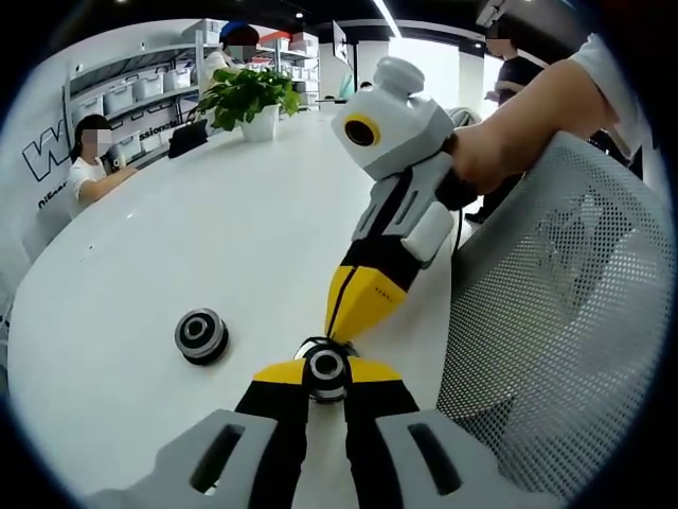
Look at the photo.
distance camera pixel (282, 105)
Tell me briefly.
Approximately 638 mm.
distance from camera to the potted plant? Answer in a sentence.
That's 527 mm.
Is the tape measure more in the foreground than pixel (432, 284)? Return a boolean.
I can't tell, because I don't see any tape measure.
